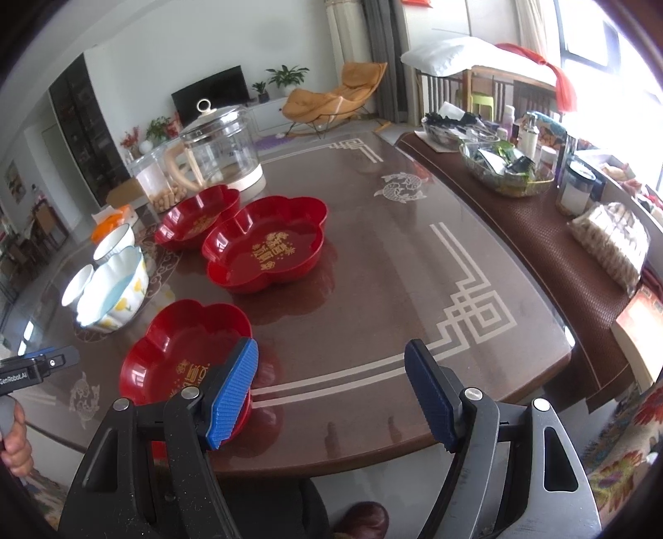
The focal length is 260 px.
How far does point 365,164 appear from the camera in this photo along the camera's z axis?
0.486m

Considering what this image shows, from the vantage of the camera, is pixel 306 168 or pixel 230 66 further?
pixel 230 66

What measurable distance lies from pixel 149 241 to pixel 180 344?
1.107 ft

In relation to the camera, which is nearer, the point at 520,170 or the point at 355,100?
the point at 520,170

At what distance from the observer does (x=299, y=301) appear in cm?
28.2

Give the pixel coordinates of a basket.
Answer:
[506, 166]

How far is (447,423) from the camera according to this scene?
0.213 feet

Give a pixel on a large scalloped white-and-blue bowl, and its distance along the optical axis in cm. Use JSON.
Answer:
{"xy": [114, 290], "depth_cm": 35.2}

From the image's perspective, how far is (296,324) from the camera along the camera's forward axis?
10.33 inches

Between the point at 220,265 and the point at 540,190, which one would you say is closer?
the point at 220,265

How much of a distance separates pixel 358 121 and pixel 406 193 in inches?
93.05

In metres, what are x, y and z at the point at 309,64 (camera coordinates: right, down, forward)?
(-0.204, -2.282, 2.091)

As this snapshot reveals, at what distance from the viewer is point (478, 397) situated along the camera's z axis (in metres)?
0.068

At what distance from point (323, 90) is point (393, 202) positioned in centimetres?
276.1

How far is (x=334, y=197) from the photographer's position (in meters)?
0.416

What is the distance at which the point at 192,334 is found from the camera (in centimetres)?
26.2

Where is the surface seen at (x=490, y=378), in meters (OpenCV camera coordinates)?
(0.146, 0.094, 0.182)

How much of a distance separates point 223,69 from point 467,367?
3.155 meters

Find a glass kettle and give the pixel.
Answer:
[220,145]

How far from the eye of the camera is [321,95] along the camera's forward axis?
1684mm
